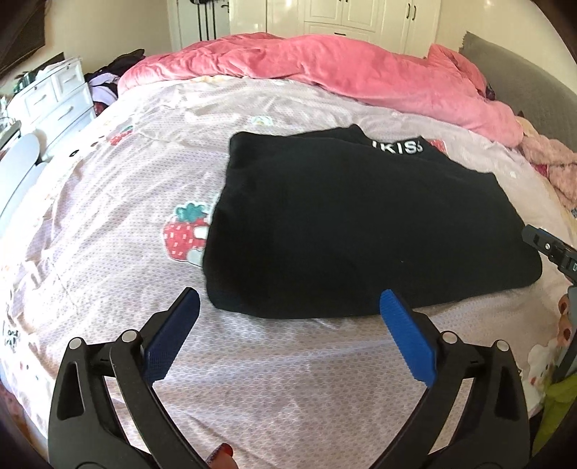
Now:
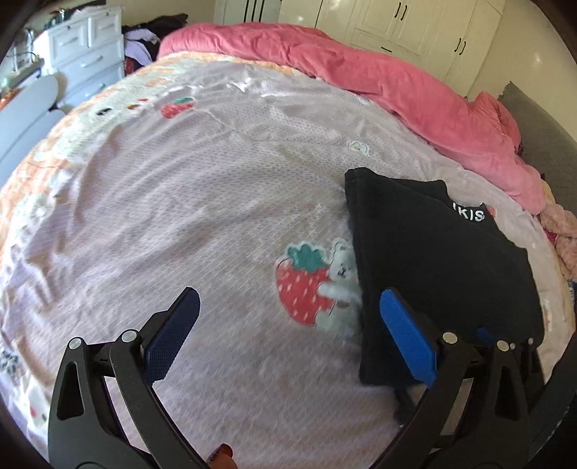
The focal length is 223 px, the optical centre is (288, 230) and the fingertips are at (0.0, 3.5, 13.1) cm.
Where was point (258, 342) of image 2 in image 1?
[141, 273]
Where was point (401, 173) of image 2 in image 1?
[306, 129]
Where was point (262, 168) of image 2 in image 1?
[166, 159]
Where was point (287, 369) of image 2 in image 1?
[160, 292]
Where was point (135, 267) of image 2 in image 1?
[85, 243]
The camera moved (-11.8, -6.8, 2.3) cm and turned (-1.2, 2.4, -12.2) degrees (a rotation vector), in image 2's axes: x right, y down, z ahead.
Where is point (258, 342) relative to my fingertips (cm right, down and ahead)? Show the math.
In image 1: (141, 273)
Lens distortion: too large to triangulate
Depth by eye ≈ 13.4 cm
Right of the camera ≈ -2.0 cm
Down from the camera ≈ 7.5 cm
From the fingertips = (right, down, depth) - fingertips = (-2.0, 7.5, 13.4) - (0.0, 3.5, 13.1) = (-2.0, 4.0, 0.3) cm
If I closed now, would that point be between the fingertips? no
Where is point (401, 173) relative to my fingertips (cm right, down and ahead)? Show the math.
In image 1: (306, 129)
Lens distortion: too large to triangulate
Depth by eye ≈ 28.5 cm
Right of the camera ≈ 16.4 cm
Down from the camera ≈ -8.2 cm
From the fingertips = (right, down, depth) - fingertips = (16.4, -8.2, 28.5) - (0.0, 3.5, 13.1) = (16.4, -11.7, 15.4) cm
If I closed now, would that point be between the fingertips? no
